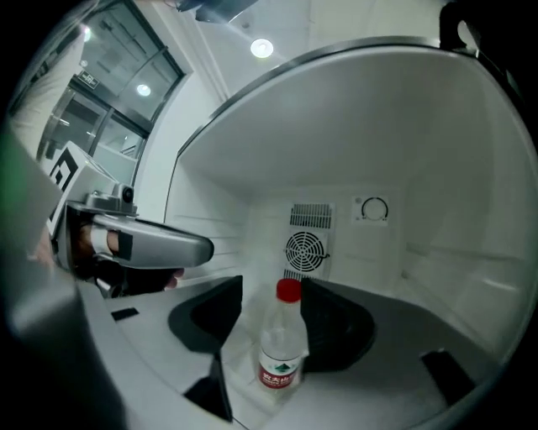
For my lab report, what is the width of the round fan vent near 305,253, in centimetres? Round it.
8 cm
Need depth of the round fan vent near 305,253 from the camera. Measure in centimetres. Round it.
24 cm
